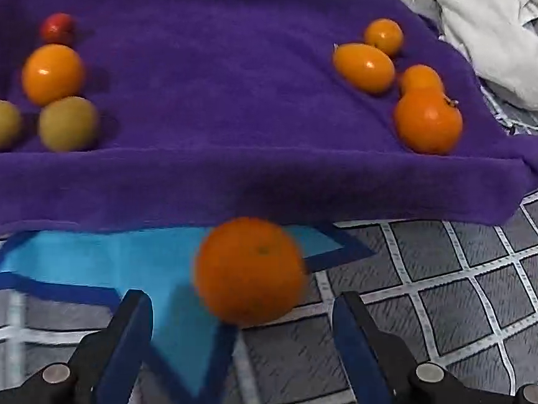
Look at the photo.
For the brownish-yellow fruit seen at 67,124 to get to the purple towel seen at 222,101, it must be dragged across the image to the right.
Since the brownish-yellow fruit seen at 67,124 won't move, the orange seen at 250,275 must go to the left in the image to meet it.
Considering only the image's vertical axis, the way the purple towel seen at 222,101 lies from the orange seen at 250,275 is up.
